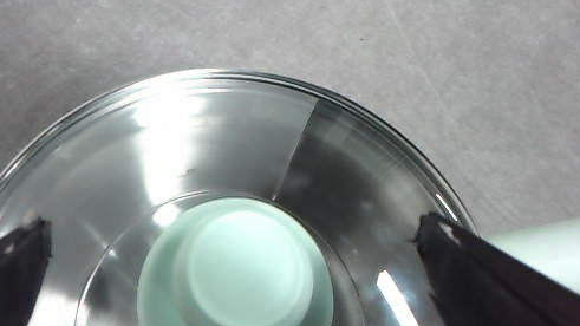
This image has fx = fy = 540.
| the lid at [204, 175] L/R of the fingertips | left |
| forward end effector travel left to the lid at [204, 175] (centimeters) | 8.1 |
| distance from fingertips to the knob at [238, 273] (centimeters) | 1.1 |
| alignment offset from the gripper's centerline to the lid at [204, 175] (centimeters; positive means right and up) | (-1.3, -2.9) |
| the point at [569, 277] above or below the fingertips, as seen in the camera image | below |
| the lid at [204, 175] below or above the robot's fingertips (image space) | above |
